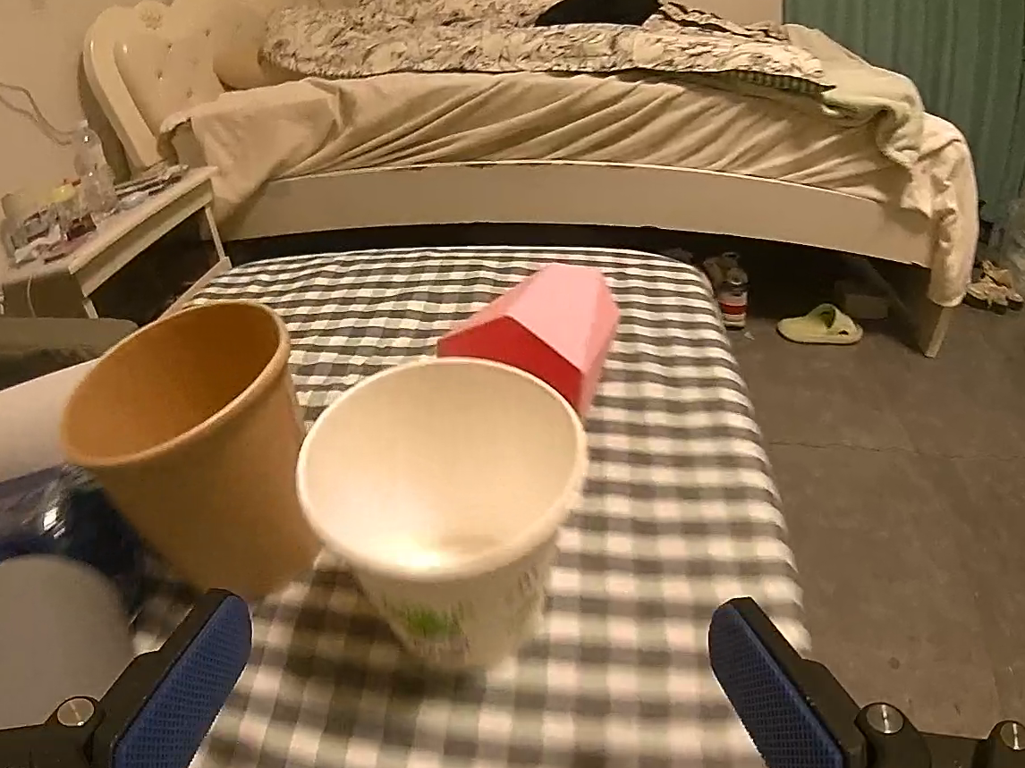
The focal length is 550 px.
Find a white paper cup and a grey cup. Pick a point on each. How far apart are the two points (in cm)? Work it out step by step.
White paper cup: pixel (444, 490), depth: about 16.7 cm
Grey cup: pixel (37, 642), depth: about 11.1 cm
Difference in the image plane: about 12.3 cm
Depth difference = 16.7 - 11.1 = 5.6 cm
Total distance = sqrt(difference in the image plane^2 + depth difference^2) = sqrt(12.3^2 + 5.6^2) = 13.5 cm
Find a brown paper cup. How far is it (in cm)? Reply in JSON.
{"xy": [198, 445], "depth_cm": 13.8}
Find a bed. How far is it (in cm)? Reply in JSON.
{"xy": [573, 132], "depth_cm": 96.4}
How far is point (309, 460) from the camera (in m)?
0.133
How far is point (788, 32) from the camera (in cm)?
129.4
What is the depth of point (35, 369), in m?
0.553
